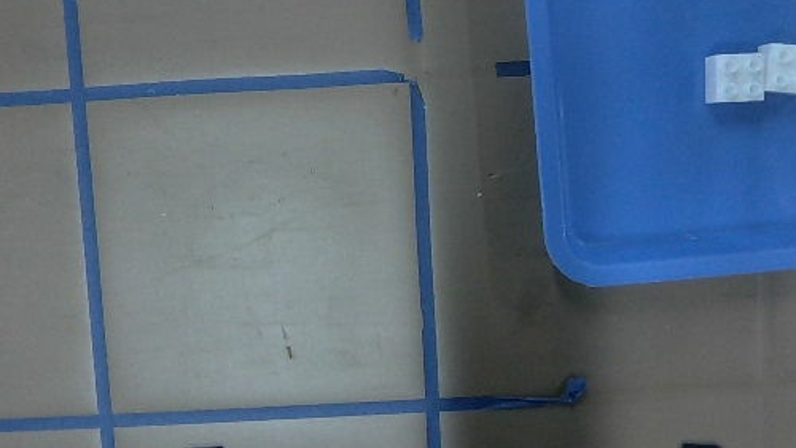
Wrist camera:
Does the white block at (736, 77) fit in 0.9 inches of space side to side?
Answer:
No
